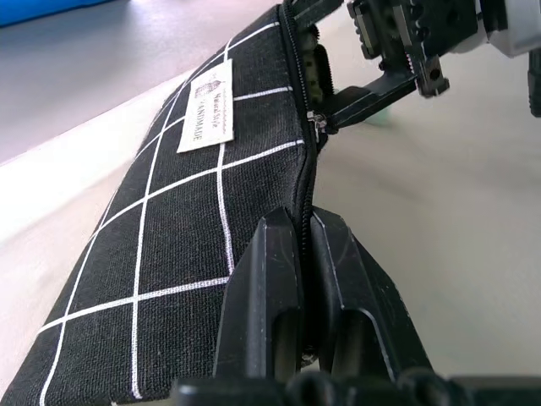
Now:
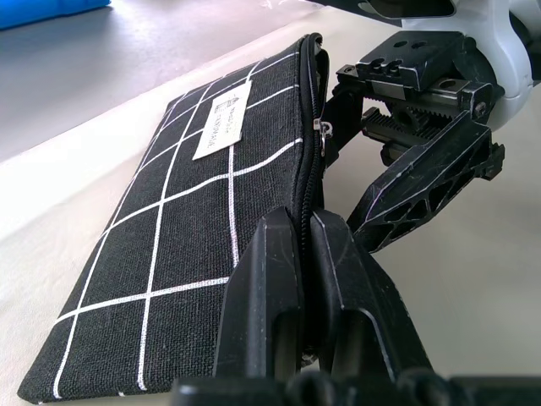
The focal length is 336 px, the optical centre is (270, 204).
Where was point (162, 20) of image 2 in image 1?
[180, 10]
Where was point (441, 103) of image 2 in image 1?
moved
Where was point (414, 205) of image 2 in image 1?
moved
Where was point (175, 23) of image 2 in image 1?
[193, 13]
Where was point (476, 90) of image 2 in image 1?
moved
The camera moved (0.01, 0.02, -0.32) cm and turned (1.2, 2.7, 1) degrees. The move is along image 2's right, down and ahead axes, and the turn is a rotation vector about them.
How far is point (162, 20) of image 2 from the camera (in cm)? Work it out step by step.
Same point in image 1: (180, 10)
Lens distortion: small
Without the rotation = (180, 10) rotated by (-1.2, -2.7, -1) degrees = (161, 18)
Parallax in y = 18 - 20 = -2 px, too small to triangulate
Depth by eye ≈ 44.6 cm
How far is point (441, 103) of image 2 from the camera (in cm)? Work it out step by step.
Same point in image 1: it moved, so can't triangulate
Depth by eye ≈ 13.2 cm
